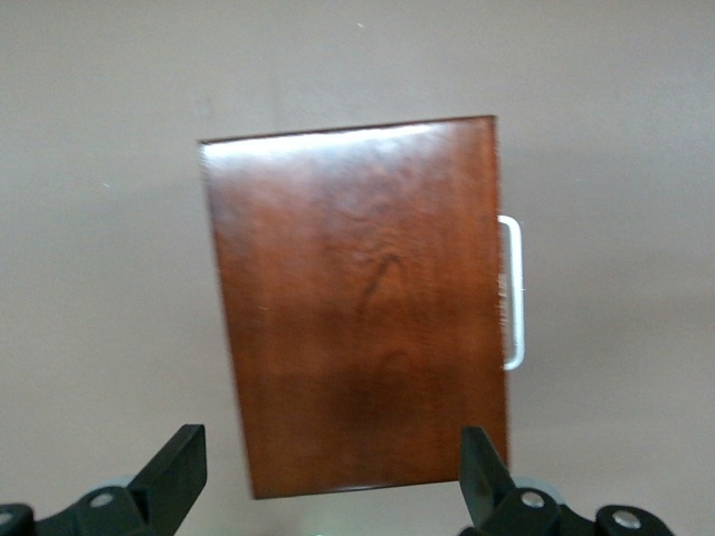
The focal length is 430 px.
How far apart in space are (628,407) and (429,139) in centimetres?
53.7

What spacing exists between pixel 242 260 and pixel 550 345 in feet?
1.518

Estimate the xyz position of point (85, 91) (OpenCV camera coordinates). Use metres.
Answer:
(-0.357, -0.236, 0.556)

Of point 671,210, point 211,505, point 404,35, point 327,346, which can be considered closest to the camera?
point 327,346

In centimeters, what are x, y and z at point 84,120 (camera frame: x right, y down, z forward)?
(-36.2, -20.0, 56.1)

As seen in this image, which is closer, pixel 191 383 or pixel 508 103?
pixel 508 103

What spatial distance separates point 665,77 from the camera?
56.7 centimetres

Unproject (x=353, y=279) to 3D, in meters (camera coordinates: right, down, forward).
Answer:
(-0.007, 0.006, 0.390)

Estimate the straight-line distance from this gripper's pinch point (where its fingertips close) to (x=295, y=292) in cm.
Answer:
23.6

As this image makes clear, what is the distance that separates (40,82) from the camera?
553 mm

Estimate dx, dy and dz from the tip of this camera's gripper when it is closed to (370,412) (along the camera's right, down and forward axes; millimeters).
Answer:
(19, 71, 247)

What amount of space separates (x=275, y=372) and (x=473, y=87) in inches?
17.18

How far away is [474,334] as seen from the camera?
40.1cm

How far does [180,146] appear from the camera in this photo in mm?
570

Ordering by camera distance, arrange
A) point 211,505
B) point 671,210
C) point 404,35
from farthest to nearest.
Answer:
1. point 211,505
2. point 671,210
3. point 404,35

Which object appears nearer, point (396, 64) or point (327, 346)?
point (327, 346)

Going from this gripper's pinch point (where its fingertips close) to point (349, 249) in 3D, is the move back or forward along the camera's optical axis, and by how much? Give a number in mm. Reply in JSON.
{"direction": "forward", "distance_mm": 221}

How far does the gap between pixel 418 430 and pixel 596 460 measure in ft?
1.341

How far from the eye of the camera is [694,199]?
1.944ft

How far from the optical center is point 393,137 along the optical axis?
1.218 ft

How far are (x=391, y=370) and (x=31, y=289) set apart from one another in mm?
526

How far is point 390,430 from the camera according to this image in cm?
41.4

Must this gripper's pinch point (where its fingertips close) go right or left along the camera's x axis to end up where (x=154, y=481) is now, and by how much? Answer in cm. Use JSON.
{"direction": "left", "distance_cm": 4.5}

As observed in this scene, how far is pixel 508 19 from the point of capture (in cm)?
55.2

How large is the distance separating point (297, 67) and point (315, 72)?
24 millimetres

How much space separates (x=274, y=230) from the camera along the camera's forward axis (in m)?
0.381
